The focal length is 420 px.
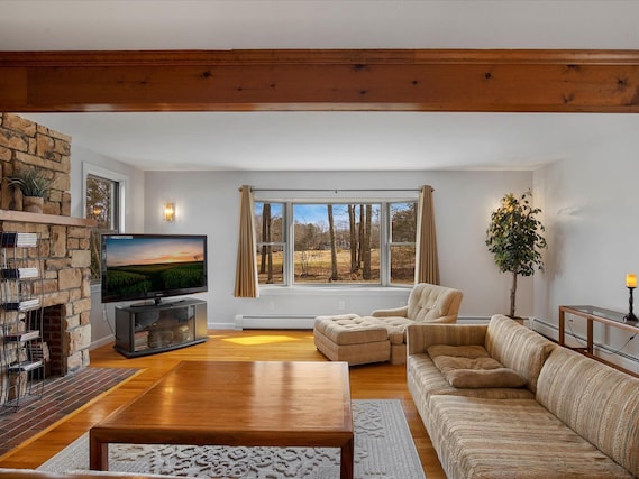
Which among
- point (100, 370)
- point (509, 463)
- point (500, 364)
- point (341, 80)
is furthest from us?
point (100, 370)

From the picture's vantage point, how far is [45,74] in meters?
2.46

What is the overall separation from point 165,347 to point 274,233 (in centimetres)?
224

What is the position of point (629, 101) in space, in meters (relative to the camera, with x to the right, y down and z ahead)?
(1.73, -0.77, 2.30)

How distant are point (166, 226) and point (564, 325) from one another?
17.8ft

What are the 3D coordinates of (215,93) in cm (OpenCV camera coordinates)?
(-59, -83, 241)

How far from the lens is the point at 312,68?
2.39 meters

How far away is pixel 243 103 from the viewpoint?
243 centimetres

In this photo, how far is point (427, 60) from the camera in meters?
2.35

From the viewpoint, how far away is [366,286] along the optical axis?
638 cm

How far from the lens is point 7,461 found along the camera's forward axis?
2.57 metres

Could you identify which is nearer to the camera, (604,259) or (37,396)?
(37,396)

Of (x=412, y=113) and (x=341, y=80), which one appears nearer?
(x=341, y=80)

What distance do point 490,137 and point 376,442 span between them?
309 cm

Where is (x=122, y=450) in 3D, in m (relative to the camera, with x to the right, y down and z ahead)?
(-1.22, 1.31, 2.65)

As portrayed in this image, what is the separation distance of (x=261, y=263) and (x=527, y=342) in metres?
4.34

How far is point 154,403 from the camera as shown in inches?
96.3

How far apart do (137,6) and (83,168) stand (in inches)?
136

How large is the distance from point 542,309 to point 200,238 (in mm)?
4763

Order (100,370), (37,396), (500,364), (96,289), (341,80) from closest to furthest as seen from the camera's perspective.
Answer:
(341,80) → (500,364) → (37,396) → (100,370) → (96,289)

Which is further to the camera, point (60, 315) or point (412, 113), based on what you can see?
point (60, 315)

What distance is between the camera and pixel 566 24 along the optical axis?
2026mm

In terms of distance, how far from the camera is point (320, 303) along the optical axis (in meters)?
6.20
